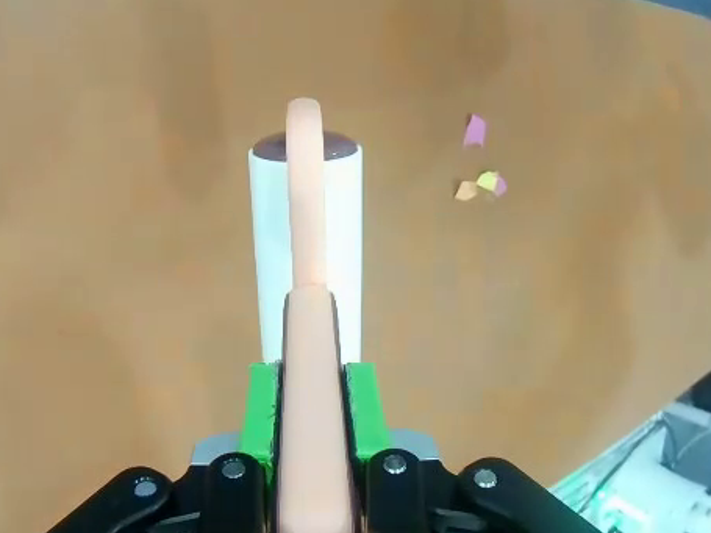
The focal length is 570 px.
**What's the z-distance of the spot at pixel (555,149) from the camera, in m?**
About 0.569 m from the camera.

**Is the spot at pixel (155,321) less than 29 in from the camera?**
Yes

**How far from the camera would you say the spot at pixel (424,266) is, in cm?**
The spot at pixel (424,266) sits about 50.1 cm away.

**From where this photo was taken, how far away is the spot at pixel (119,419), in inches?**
Depth: 15.1 in.

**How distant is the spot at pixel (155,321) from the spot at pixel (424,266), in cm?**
Roughly 23.6 cm.

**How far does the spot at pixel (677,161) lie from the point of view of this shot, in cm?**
Around 70.8 cm.

